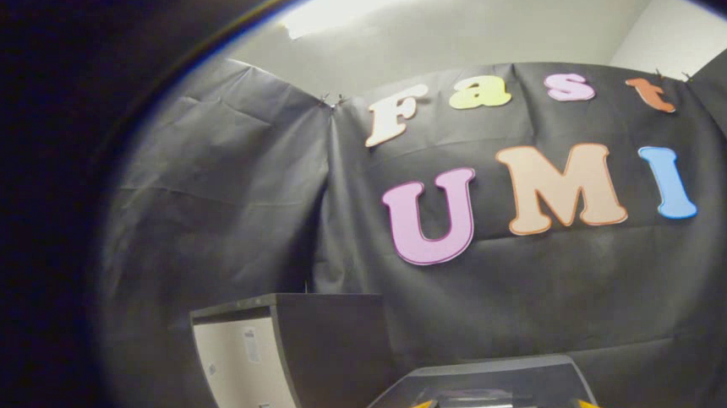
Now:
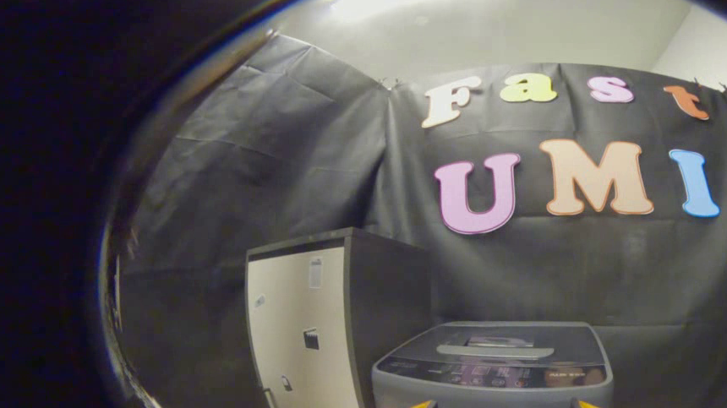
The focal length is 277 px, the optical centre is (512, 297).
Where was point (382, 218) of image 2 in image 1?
[331, 254]
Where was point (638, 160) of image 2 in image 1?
[606, 163]
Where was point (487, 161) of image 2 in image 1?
[438, 180]
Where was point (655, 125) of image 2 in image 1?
[620, 122]
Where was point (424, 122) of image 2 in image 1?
[368, 141]
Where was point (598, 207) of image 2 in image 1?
[567, 220]
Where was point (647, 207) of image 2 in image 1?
[621, 214]
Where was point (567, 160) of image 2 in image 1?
[528, 169]
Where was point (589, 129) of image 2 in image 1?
[549, 133]
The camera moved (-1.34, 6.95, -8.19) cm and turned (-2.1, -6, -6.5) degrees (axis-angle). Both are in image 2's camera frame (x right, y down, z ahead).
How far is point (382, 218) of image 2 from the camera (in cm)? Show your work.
Match in image 1: (331, 254)
Lens distortion: too large to triangulate
Estimated depth ≈ 85.9 cm
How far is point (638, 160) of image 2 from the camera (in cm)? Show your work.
Match in image 1: (606, 163)
Lens distortion: too large to triangulate
Estimated depth ≈ 72.9 cm
